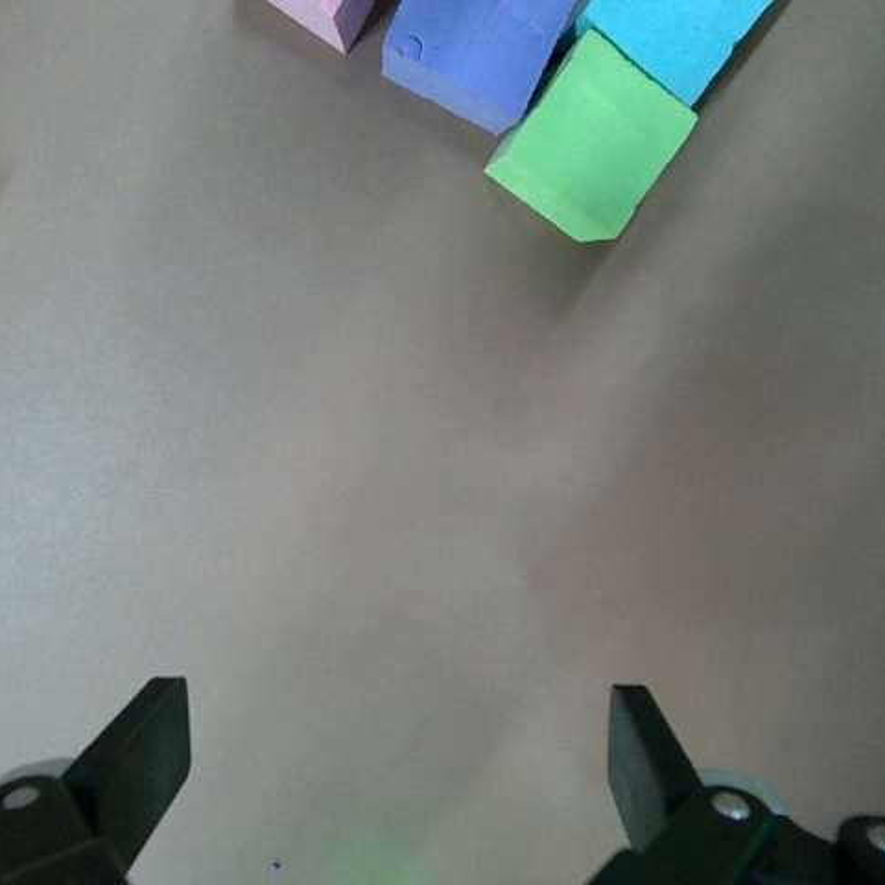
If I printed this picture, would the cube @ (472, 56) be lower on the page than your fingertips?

no

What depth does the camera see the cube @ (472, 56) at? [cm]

28.4 centimetres

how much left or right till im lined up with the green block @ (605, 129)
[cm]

right: 7.7 centimetres

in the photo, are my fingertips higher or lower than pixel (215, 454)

lower

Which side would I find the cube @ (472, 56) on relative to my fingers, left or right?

right

